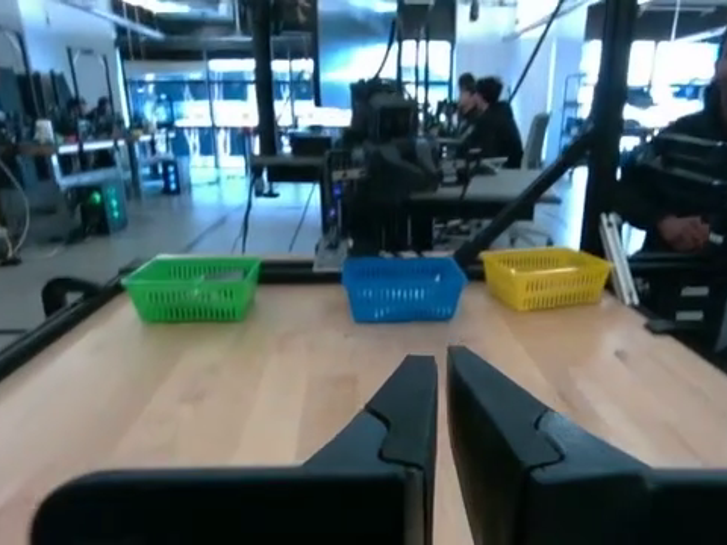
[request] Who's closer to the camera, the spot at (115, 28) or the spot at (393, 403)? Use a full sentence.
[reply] Of the spot at (115, 28) and the spot at (393, 403), the one in front from the camera's view is the spot at (393, 403).
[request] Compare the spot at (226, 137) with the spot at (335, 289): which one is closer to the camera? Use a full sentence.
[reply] In this photo, of the spot at (226, 137) and the spot at (335, 289), the one closer to the camera is the spot at (335, 289).
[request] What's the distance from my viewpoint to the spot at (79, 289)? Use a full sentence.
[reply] The camera sees the spot at (79, 289) at a depth of 67.7 centimetres.
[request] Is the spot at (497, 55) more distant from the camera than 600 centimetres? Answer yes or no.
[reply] no
